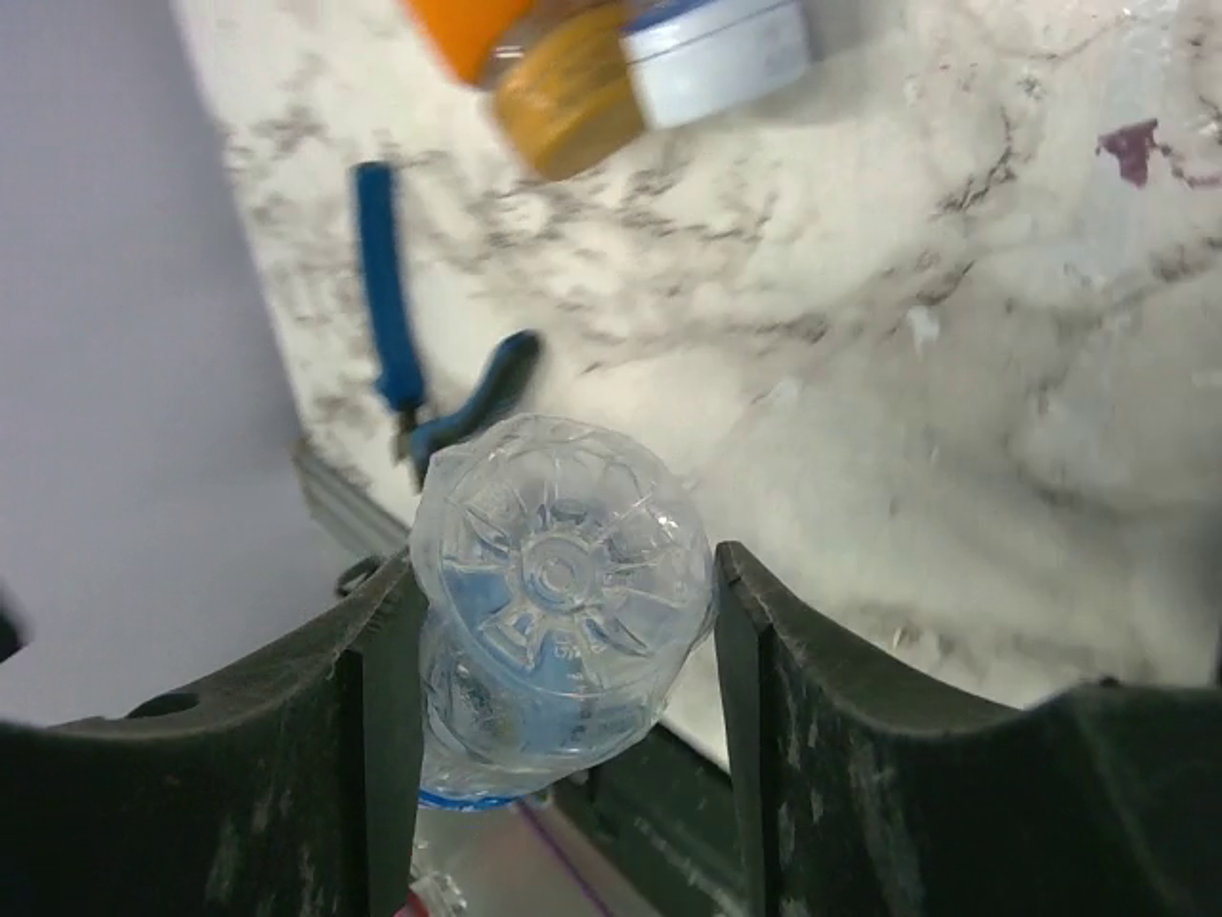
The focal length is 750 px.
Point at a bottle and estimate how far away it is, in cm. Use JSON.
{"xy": [562, 558], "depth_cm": 14.1}
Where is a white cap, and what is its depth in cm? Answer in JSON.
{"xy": [715, 56], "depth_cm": 12.9}
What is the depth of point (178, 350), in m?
0.535
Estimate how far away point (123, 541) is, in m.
0.550
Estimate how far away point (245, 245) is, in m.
0.543
